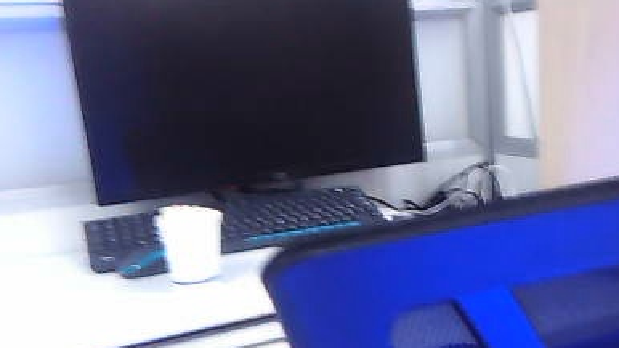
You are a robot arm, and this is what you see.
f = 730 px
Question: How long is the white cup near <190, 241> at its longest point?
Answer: about 10.2 cm

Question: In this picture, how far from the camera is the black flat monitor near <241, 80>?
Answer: about 121.5 cm

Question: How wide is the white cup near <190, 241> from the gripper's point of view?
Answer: about 7.2 cm

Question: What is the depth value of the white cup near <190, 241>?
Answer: about 92.4 cm

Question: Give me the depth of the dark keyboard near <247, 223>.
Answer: about 115.9 cm

